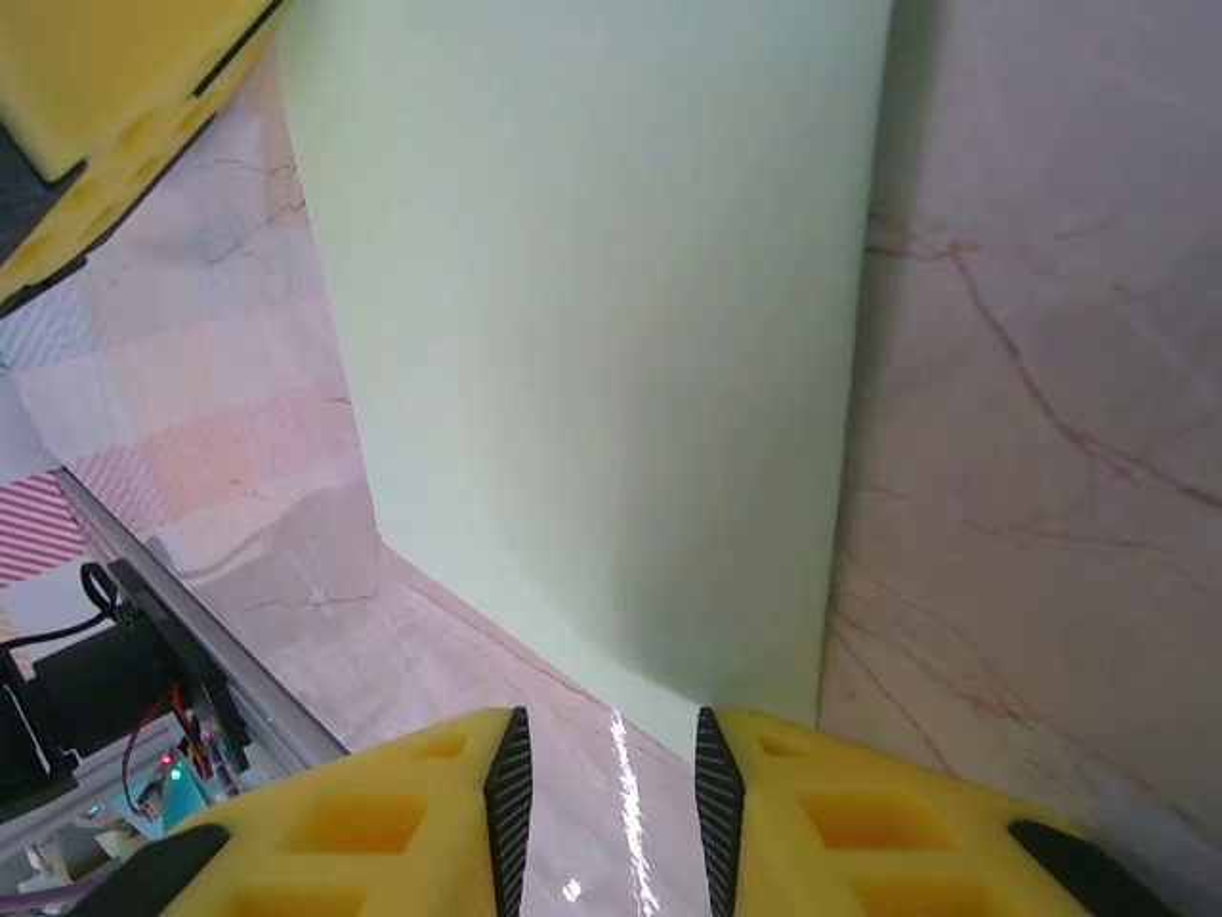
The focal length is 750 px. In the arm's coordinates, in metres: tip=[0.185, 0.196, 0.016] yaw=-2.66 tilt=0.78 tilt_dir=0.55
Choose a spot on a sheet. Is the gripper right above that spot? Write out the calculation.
Sheet: at (611, 344)
Going straight down, the gripper lands at: (667, 699)
Gap right in the image: about -0.008 m
Gap up in the image: about 0.047 m
Image right, in the arm's axes = (cos(yaw), sin(yaw)) = (cos(-2.66), sin(-2.66)) = (-0.886, -0.463)
Image up, in the arm's axes = (-sin(yaw), cos(yaw)) = (0.463, -0.886)
Move = gap right * image right + gap up * image up = -0.008 * (-0.886, -0.463) + 0.047 * (0.463, -0.886) = (0.029, -0.038) m
Goal = tip + move = (0.185, 0.196) + (0.029, -0.038) = (0.214, 0.158) m
Distance to move = sqrt(0.029^2 + (-0.038)^2) = 0.048 m
Lined up (within 0.02 m)? 0.048 >= 0.02, so no
